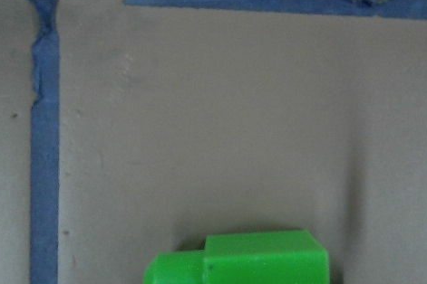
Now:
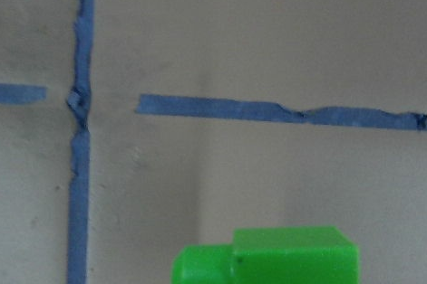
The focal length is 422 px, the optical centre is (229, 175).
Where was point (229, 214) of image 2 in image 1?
[262, 153]
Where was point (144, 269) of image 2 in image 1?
[140, 232]
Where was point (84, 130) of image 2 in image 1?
[51, 31]
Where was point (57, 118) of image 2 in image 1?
[12, 14]
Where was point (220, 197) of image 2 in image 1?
[249, 127]
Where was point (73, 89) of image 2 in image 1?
out of view
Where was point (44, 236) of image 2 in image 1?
out of view
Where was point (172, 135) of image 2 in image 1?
[178, 36]
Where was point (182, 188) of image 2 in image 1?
[194, 114]
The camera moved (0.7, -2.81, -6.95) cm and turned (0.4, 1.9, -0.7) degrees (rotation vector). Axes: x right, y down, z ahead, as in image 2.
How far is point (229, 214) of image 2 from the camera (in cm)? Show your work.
Same point in image 1: (262, 153)
Lens distortion: small
Corrected for the turn = (262, 153) rotated by (-0.4, -1.9, 0.7) degrees = (248, 156)
Shift in y = 156 - 214 = -58 px
Pixels from centre = 156 - 175 = -19 px
Depth = (focal length * move down - pixels from centre * move ahead) / shift = (422 * (-2.81) - (-19) * (-6.95)) / (-58) = (-1185.82 - 132.05) / (-58) = -1317.87 / (-58) = 22.7 cm
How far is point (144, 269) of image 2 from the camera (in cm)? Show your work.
Same point in image 1: (140, 232)
Lens distortion: small
Corrected for the turn = (140, 232) rotated by (-0.4, -1.9, 0.7) degrees = (124, 234)
Shift in y = 234 - 269 = -35 px
Pixels from centre = 234 - 175 = 59 px
Depth = (focal length * move down - pixels from centre * move ahead) / shift = (422 * (-2.81) - 59 * (-6.95)) / (-35) = (-1185.82 - (-410.05)) / (-35) = -775.77 / (-35) = 22.2 cm
